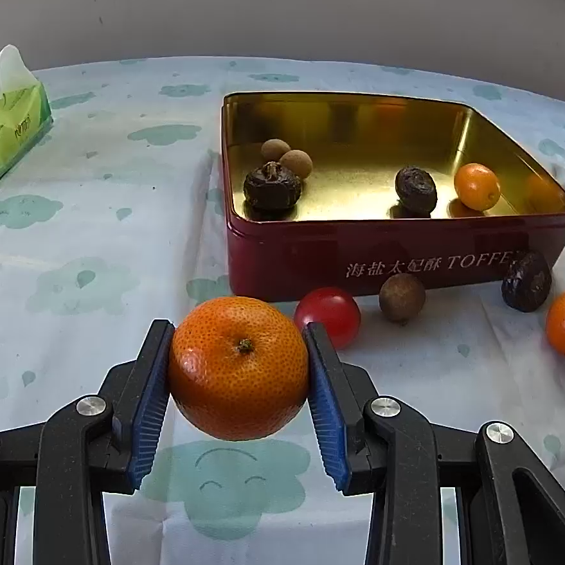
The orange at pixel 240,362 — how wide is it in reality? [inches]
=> 1.4 inches
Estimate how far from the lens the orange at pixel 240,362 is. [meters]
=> 0.095 meters
